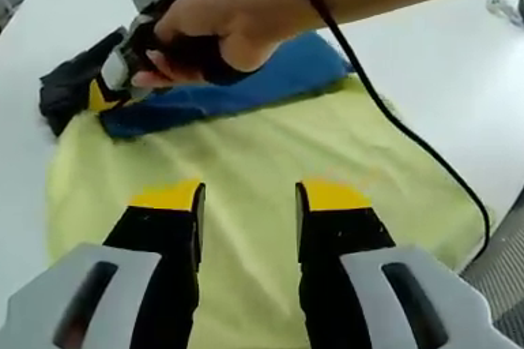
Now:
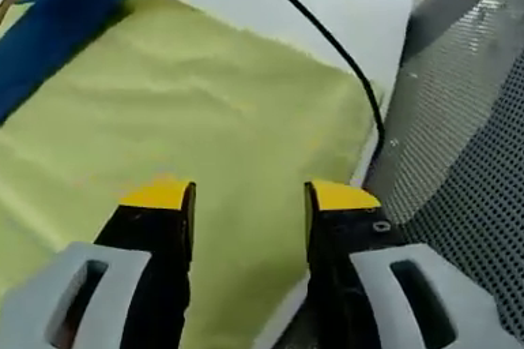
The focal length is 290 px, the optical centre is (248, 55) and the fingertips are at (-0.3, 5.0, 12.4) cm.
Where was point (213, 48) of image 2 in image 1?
[398, 142]
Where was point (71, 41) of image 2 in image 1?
[295, 90]
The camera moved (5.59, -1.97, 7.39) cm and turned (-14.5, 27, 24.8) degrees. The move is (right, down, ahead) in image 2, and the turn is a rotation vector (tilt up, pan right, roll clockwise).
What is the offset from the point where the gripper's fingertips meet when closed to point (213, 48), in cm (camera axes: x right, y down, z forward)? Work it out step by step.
Match in image 1: (398, 142)
Lens distortion: too large to triangulate
Depth: about 22.5 cm
Right of the camera = (x - centre x) * depth / focal length = (213 - 248) * 22.5 / 290 = -2.7 cm
Down from the camera = (y - centre y) * depth / focal length = (48 - 55) * 22.5 / 290 = -0.5 cm
From the fingertips = (right, down, depth) - fingertips = (-2.7, -0.5, 22.5) - (-0.3, 5.0, 12.4) = (-2.4, -5.5, 10.1) cm
Would the fingertips close on that exact spot? no
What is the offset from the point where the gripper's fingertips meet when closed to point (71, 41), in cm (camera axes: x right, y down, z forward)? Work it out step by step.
Match in image 1: (295, 90)
Lens distortion: too large to triangulate
Depth: about 22.2 cm
Right of the camera: about -15.6 cm
Down from the camera: about -1.2 cm
From the fingertips = (right, down, depth) - fingertips = (-15.6, -1.2, 22.2) - (-0.3, 5.0, 12.4) = (-15.3, -6.2, 9.8) cm
Would the fingertips close on that exact spot? no
